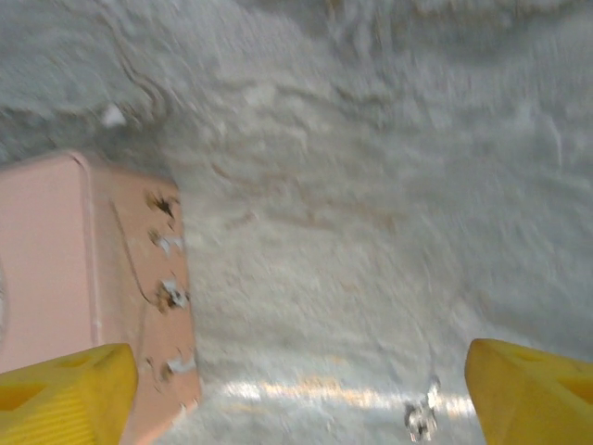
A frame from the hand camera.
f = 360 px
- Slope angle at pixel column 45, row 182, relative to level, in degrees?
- approximately 1°
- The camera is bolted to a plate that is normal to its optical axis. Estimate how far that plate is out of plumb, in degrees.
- approximately 72°
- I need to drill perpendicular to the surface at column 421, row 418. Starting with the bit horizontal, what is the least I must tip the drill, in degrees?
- approximately 90°
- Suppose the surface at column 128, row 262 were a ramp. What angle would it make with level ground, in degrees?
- approximately 88°
